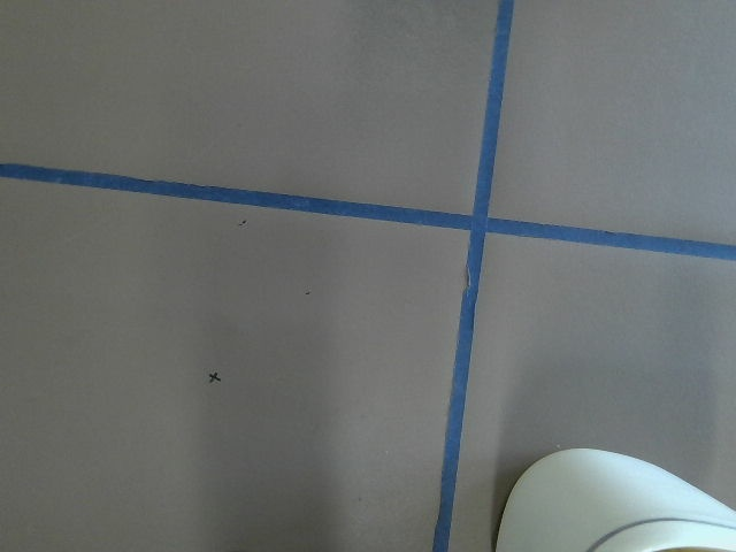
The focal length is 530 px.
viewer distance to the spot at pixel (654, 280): 0.358 m.
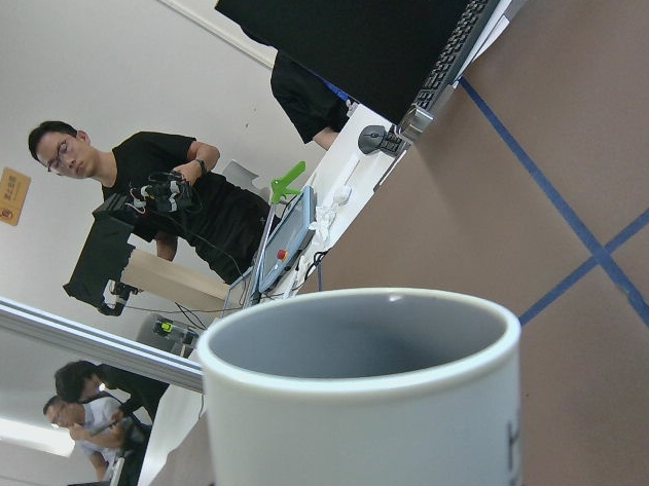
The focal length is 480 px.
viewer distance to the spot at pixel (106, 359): 0.974 m.
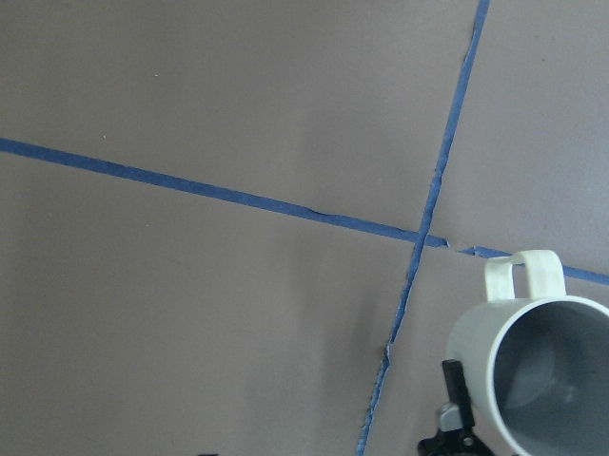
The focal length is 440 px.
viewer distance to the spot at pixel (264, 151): 0.365 m.
